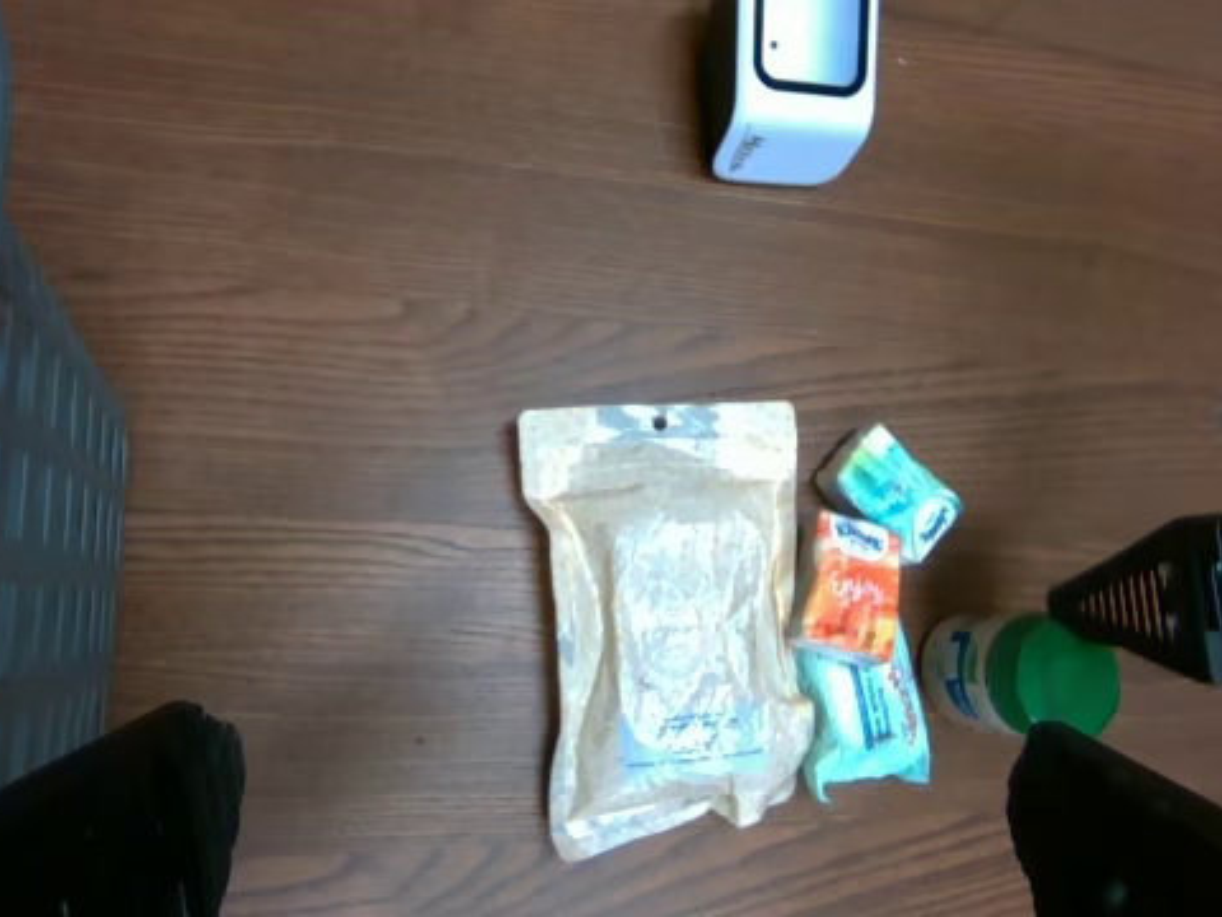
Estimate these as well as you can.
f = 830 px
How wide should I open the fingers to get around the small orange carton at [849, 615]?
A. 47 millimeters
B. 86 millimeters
A

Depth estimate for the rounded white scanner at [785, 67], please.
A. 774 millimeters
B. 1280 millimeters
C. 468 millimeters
C

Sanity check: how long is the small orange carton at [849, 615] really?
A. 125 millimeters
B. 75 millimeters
B

